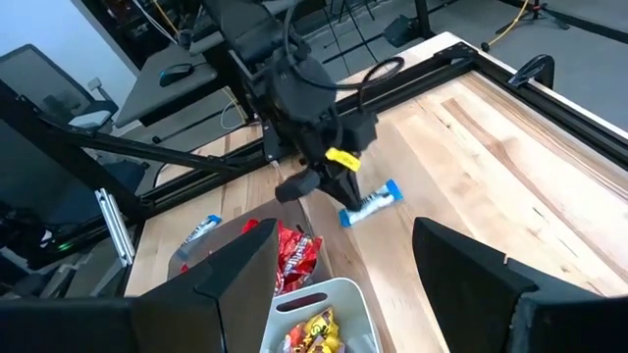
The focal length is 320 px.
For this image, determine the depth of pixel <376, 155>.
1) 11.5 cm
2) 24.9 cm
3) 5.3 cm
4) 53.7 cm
4
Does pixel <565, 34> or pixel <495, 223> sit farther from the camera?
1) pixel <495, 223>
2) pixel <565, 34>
2
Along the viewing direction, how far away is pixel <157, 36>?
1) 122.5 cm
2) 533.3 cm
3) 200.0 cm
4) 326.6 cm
4
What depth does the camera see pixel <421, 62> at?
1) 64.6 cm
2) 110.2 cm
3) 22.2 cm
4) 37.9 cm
1
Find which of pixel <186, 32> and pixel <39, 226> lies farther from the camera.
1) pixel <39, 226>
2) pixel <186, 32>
2
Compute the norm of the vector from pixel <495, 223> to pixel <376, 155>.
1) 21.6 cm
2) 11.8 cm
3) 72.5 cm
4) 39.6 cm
1
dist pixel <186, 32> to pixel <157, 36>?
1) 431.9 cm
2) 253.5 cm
2
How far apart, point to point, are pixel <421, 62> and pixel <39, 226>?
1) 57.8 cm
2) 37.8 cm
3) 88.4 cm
3
